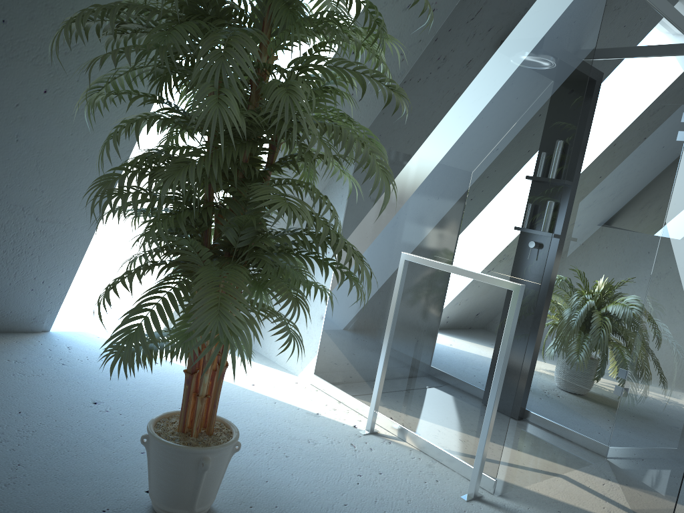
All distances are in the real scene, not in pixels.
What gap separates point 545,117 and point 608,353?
1.42 m

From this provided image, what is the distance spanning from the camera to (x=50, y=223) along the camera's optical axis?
274cm

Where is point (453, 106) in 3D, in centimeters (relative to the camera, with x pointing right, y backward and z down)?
(51, -269, -68)

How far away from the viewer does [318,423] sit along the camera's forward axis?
276 centimetres

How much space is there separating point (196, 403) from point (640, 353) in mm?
2132

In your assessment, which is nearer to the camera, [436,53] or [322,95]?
[322,95]

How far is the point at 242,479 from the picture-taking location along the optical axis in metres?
2.12

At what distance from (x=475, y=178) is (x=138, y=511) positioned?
1.81 metres

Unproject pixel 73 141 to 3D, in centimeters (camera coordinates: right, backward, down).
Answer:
(-112, -246, -48)

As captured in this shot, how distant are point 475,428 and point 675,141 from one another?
5.70ft

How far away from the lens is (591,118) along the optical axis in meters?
3.23

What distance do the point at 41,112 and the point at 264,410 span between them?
62.7 inches

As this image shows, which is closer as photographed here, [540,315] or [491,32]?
[491,32]

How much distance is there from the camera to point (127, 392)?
270 centimetres

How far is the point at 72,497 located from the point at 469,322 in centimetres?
162

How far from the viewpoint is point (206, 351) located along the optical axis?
134cm

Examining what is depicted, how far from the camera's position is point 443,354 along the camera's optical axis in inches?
103

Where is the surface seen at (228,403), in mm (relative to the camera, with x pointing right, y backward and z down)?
(-538, -2800, 693)

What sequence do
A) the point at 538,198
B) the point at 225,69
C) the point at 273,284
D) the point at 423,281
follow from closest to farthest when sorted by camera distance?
1. the point at 225,69
2. the point at 273,284
3. the point at 538,198
4. the point at 423,281

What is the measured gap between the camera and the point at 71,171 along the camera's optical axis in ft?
8.44

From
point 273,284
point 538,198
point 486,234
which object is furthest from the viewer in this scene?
point 486,234

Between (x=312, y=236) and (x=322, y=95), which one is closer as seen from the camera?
(x=312, y=236)

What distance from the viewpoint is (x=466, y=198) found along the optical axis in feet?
8.53
